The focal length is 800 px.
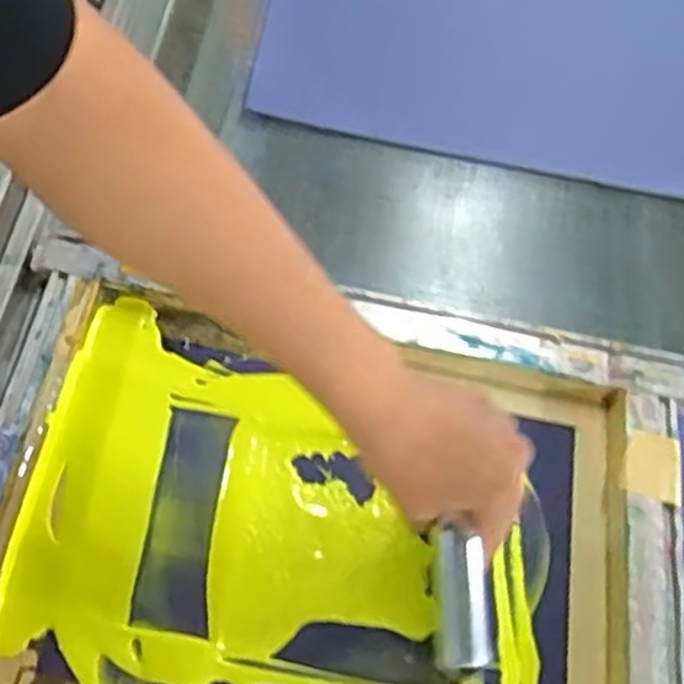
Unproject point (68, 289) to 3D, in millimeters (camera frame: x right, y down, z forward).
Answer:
(-212, -40, 595)

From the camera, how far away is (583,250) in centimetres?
70.7

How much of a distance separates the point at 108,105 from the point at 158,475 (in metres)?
0.316

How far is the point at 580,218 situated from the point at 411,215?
143 mm

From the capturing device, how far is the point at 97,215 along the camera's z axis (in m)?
0.351

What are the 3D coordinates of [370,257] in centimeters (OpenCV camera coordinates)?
(2.0, -7.1, 67.9)

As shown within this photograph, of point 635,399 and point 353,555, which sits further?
point 635,399

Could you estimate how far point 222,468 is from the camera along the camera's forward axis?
0.579m

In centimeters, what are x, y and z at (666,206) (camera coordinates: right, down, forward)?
(27.2, -11.8, 74.0)

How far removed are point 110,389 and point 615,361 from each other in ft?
1.243

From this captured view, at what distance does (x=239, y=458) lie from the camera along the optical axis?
0.583 meters

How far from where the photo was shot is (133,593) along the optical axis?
530mm

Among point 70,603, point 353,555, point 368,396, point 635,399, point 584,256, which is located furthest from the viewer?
point 584,256

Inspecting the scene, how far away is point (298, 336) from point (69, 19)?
0.590ft

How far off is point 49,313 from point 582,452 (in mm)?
408

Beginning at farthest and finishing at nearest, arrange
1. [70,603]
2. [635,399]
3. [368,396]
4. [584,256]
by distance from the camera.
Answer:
[584,256] → [635,399] → [70,603] → [368,396]

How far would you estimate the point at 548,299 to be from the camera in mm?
677

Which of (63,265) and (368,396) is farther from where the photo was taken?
(63,265)

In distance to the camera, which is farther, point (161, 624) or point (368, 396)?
point (161, 624)

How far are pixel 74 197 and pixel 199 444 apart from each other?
0.273 metres

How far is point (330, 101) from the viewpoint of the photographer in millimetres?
1122

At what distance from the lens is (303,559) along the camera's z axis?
562 mm

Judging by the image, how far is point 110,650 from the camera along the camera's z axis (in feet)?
1.676
